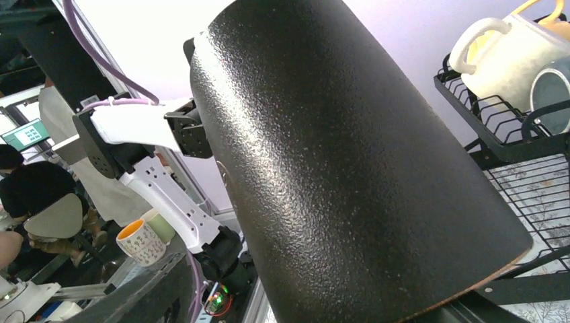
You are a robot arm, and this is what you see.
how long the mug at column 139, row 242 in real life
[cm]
13.8 centimeters.
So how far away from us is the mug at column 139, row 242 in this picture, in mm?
829 millimeters.
